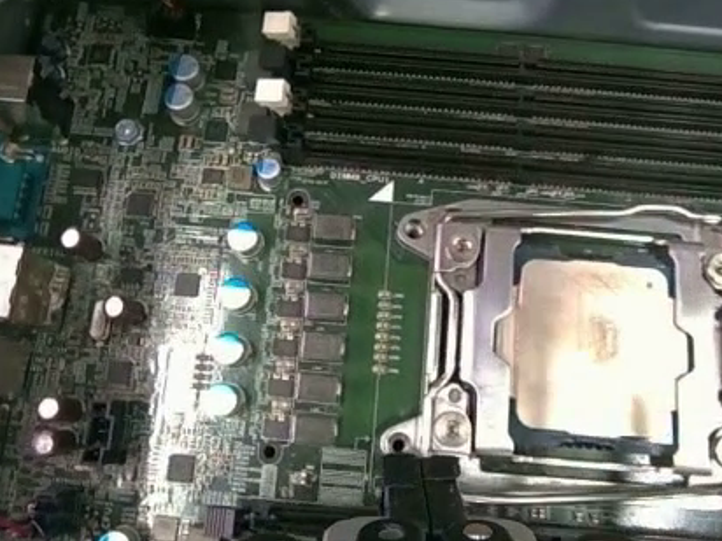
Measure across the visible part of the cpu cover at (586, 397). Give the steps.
True span ≈ 7.4 cm
Edges: (584, 502), (591, 211)
Span in the image = √((591 − 584)² + (502 − 211)²) = 291 px
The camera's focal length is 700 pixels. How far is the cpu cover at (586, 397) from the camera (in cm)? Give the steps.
Distance from the camera = focal length × true span / span in the image = 700 × 7.4 / 291 = 17.8 cm
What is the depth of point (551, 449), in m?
0.173
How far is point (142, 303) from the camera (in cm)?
18.2
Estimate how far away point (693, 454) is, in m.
0.169
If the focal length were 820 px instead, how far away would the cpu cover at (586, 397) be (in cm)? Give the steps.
Distance from the camera = focal length × true span / span in the image = 820 × 7.4 / 291 = 20.9 cm
